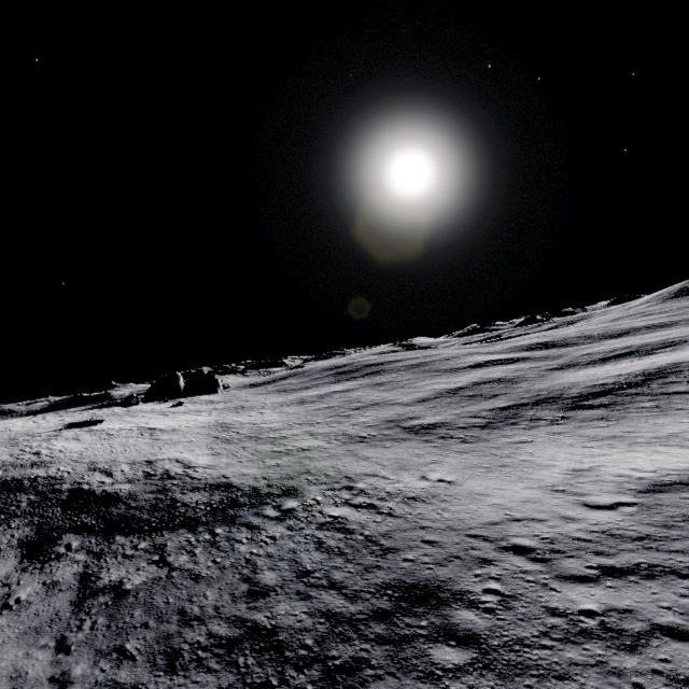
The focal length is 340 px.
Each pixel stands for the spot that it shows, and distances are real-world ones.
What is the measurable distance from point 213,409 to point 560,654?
2582 inches

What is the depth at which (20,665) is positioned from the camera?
12352mm

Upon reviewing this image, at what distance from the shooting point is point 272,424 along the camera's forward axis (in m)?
44.5

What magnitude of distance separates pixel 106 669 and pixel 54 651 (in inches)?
115

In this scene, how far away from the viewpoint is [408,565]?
44.7 feet

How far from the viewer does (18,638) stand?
13.6 meters

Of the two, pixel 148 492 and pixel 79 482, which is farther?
pixel 79 482

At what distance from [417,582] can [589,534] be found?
6.88 m

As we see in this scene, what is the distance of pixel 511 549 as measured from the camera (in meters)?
13.3

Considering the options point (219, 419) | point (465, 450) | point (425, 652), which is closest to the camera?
point (425, 652)

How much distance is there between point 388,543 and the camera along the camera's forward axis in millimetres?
15445

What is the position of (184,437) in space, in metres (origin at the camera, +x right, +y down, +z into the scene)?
(-18.53, 10.80, 39.94)

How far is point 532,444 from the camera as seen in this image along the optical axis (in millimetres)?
23922

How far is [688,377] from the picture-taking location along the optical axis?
29.1 m

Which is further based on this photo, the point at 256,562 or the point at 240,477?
the point at 240,477

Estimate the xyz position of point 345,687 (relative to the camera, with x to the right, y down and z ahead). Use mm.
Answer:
(15, 9308, 9352)

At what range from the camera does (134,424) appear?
162 feet

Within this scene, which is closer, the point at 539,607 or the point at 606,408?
the point at 539,607

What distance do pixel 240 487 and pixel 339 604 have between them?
14.5 meters

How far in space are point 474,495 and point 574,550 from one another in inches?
231

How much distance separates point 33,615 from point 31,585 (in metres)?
2.70

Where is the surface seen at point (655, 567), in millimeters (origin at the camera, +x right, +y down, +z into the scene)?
(9840, 7077, 10914)

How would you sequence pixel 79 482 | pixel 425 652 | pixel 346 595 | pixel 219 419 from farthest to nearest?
pixel 219 419
pixel 79 482
pixel 346 595
pixel 425 652
